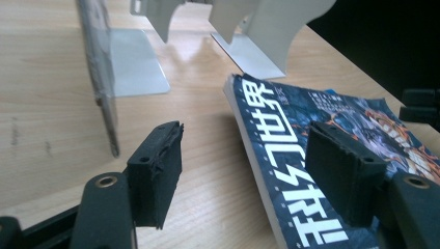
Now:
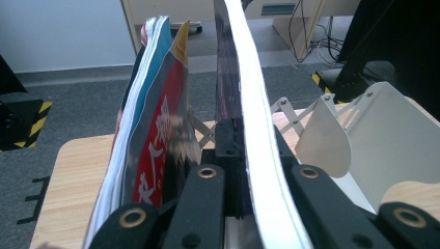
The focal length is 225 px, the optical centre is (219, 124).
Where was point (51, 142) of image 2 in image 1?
out of view
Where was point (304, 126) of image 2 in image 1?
out of view
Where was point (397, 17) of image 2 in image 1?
out of view
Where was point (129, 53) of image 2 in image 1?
out of view
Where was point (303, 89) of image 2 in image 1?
hidden
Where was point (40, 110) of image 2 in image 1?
out of view
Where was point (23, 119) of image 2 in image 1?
out of view
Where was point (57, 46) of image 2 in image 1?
out of view
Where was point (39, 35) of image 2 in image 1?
out of view
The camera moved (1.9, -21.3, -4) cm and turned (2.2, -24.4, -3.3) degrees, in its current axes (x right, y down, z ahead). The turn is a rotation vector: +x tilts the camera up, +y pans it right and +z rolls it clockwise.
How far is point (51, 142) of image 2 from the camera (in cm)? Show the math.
In image 1: out of view, so can't triangulate
Depth ≈ 120.1 cm
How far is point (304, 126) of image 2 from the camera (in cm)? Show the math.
In image 1: out of view, so can't triangulate
Depth ≈ 37.8 cm
